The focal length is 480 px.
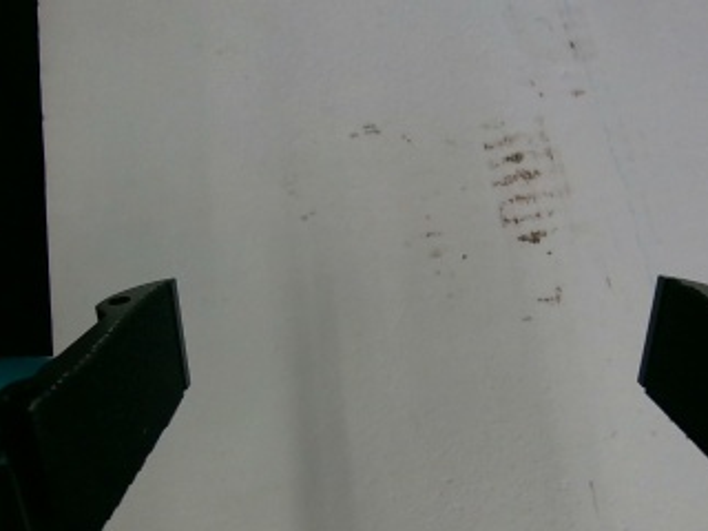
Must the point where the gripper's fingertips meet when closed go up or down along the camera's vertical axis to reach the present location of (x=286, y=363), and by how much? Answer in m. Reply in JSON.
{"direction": "down", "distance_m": 0.040}

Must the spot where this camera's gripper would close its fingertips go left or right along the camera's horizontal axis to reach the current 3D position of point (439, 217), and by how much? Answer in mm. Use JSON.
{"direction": "right", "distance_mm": 34}

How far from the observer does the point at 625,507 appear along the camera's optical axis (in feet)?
0.749

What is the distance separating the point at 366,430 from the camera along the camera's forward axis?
0.223 m

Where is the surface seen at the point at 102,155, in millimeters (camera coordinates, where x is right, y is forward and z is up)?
(-124, 239, 54)

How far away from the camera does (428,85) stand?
266 mm

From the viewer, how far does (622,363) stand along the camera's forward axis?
244 millimetres

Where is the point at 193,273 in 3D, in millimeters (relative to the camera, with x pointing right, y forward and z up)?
(-76, 231, -4)

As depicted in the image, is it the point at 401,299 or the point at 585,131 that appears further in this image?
the point at 585,131

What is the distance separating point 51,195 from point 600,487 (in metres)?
0.300

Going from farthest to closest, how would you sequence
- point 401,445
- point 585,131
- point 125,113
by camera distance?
point 585,131 → point 125,113 → point 401,445

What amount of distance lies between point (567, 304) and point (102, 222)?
0.772 feet

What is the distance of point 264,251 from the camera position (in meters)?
0.237

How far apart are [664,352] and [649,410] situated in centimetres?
18.3

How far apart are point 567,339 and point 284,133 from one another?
0.180 meters

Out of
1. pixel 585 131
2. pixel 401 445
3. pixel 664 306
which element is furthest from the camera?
pixel 585 131

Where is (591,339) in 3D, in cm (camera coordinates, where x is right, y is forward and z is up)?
(12.2, 24.5, -3.8)

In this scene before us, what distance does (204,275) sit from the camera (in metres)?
0.231

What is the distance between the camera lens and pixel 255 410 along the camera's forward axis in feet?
0.722

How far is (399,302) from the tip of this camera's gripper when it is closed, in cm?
12.7

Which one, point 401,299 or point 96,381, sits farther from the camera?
point 401,299

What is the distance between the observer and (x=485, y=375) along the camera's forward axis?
0.770 ft

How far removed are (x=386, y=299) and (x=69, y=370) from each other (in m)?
0.181

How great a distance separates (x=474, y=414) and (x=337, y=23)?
0.727ft

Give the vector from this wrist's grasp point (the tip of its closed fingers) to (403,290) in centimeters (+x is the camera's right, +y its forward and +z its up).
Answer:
(1.5, 12.7, -0.6)

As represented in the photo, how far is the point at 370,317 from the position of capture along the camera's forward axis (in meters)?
0.235
